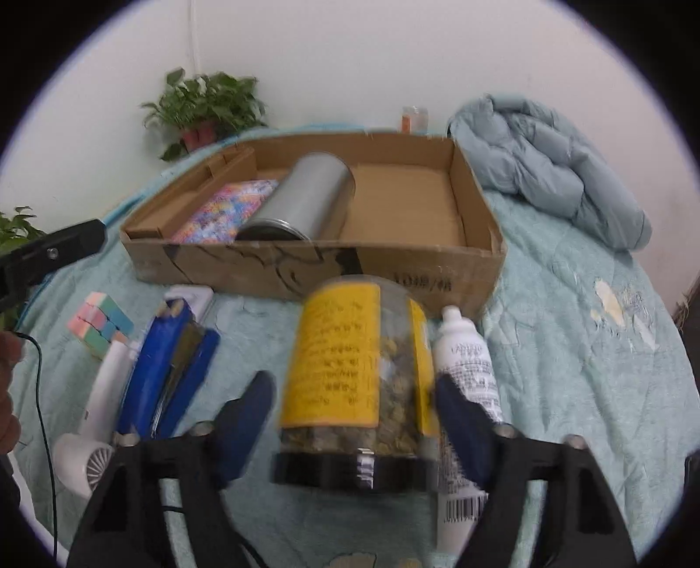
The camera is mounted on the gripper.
From where this photo was taken, how far away is the yellow label at (350, 367)?
10.9 cm.
From where this photo was taken, how far away is the white spray bottle at (466, 363)?
15.4 cm.
From where this photo was taken, how far away is pixel (212, 286)?
25.0 cm.
From where this photo was taken, how far away is pixel (290, 307)?
24.1 cm.
From where this photo was taken, how far away is pixel (159, 251)?
22.4 cm.
From where this photo was taken, how far away is pixel (399, 469)?
8.5 cm.
Say which is nearer to the lens: pixel (366, 122) or pixel (435, 346).
Pixel (435, 346).
